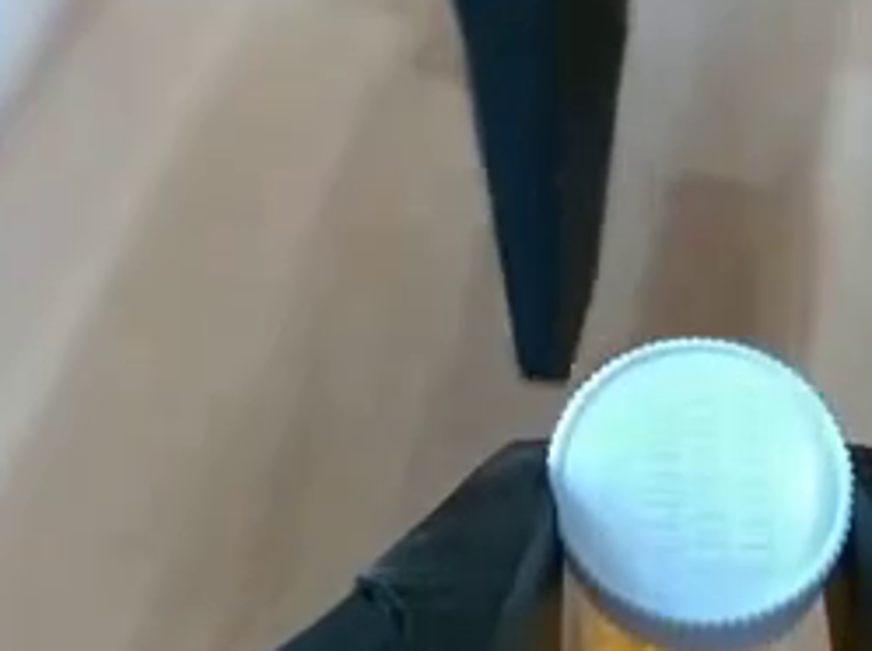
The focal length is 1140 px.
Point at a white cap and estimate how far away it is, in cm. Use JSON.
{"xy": [705, 481], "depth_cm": 9.1}
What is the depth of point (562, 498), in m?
0.092
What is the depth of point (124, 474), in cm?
25.4
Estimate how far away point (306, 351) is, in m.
0.274
